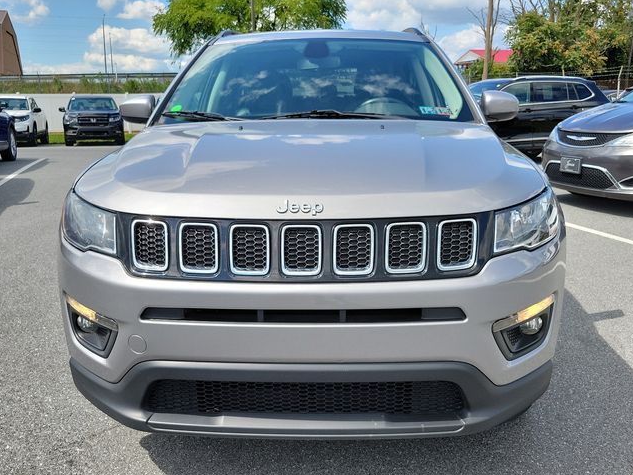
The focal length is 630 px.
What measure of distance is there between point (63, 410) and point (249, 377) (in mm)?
1317

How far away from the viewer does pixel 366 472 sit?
7.56 ft

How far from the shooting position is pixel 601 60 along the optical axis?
38.2 m

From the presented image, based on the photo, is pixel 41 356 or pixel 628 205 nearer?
pixel 41 356

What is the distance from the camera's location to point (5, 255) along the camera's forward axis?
551 cm

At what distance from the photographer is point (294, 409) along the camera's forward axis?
6.59ft

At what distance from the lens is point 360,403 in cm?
201

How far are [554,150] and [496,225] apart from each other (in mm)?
6253

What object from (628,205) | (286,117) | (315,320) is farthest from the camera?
(628,205)

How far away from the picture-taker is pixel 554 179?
768cm

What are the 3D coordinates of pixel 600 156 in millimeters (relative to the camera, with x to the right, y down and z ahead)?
(3153, -899, 6987)

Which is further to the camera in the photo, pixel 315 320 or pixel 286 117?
pixel 286 117

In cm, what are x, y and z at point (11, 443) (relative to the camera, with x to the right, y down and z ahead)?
(-121, 82, 251)

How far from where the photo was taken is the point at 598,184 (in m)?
7.06

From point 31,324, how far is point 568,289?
360cm

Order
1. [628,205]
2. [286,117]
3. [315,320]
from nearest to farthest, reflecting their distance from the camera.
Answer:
[315,320] → [286,117] → [628,205]

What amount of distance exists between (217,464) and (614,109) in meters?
6.96

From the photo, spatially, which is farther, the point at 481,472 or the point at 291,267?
the point at 481,472

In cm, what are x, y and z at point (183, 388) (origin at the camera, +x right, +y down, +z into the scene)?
(-43, 49, 203)

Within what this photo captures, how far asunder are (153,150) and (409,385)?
1283 millimetres

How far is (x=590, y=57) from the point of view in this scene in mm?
37090

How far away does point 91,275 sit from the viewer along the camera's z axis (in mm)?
1995

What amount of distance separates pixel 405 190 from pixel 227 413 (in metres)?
0.90
